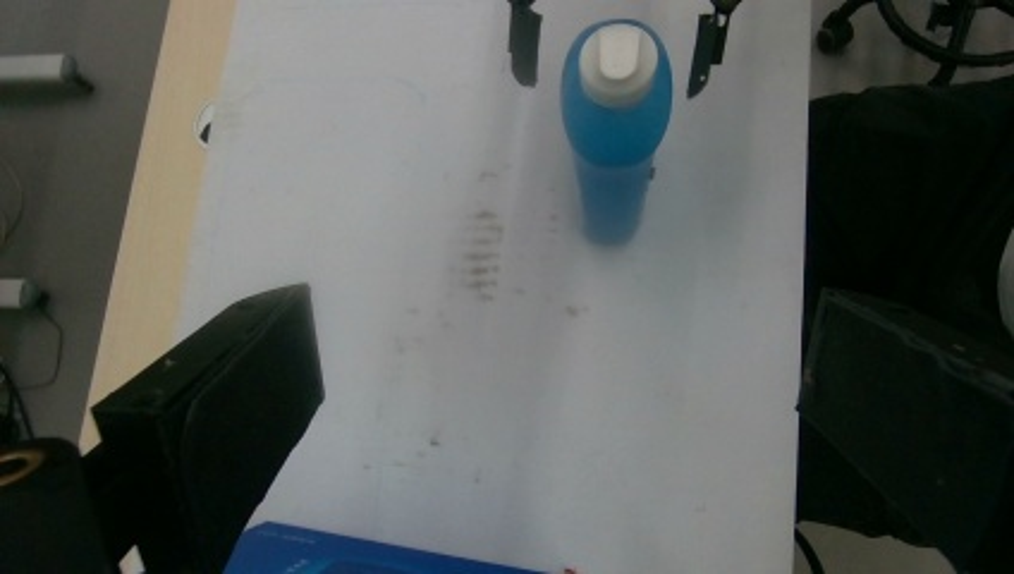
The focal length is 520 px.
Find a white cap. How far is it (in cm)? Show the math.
Location: (618, 65)
Opposite edges: (579, 65), (656, 65)
Span in pixels = 656 - 579 = 77 px
Physical span ~ 3.2 cm
Distance from the camera = focal length * physical span / span in pixels = 520 * 3.2 / 77 = 21.6 cm
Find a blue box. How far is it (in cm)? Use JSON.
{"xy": [281, 548], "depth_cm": 35.9}
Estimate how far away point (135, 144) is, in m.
1.279
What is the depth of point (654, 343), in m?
0.381
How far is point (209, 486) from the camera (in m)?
0.066
